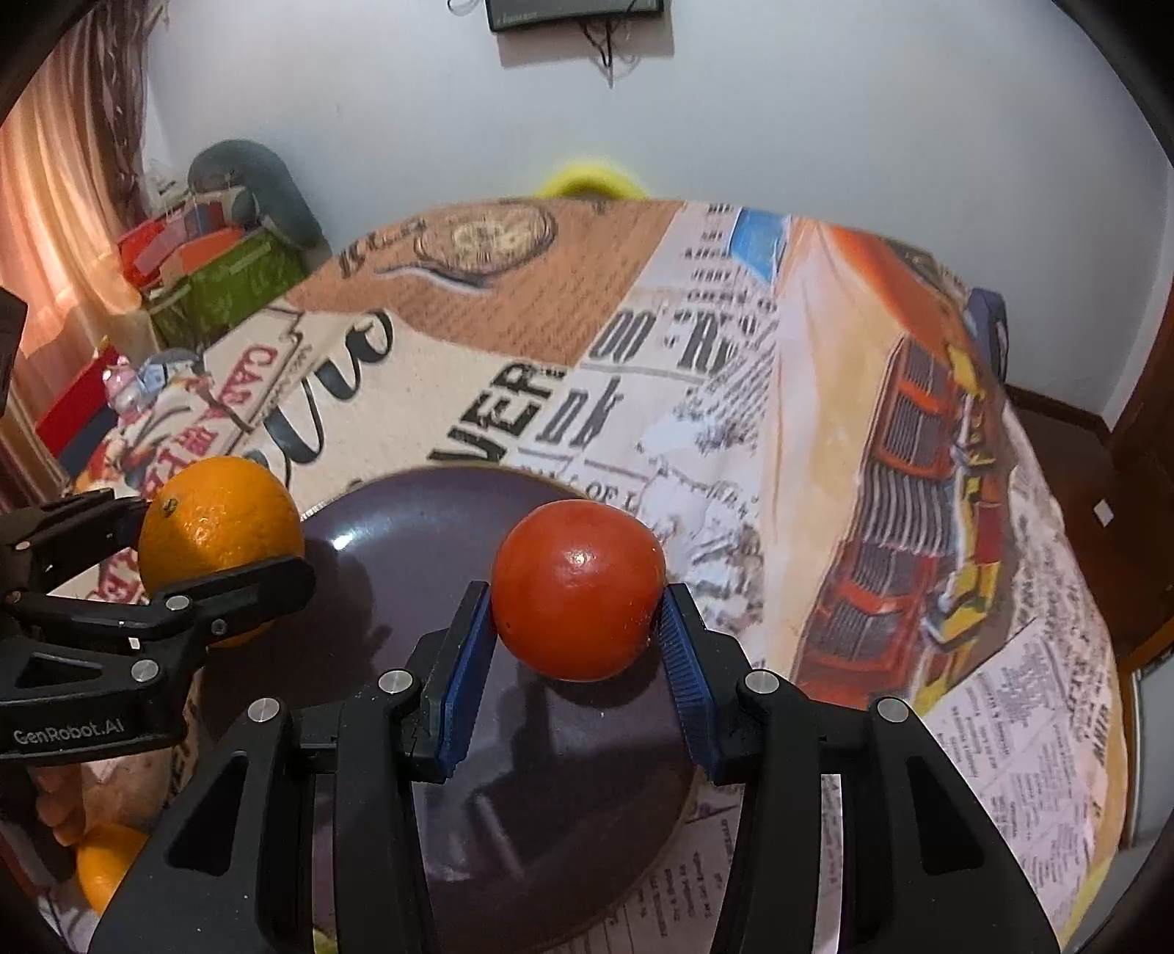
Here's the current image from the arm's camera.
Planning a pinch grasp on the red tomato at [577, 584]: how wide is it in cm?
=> 4.1cm, roughly.
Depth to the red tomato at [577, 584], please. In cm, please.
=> Around 9.9cm.
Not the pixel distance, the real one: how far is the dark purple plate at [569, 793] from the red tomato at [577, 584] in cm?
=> Looks like 7.5cm.
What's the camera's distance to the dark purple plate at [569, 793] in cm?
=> Depth: 11.7cm.
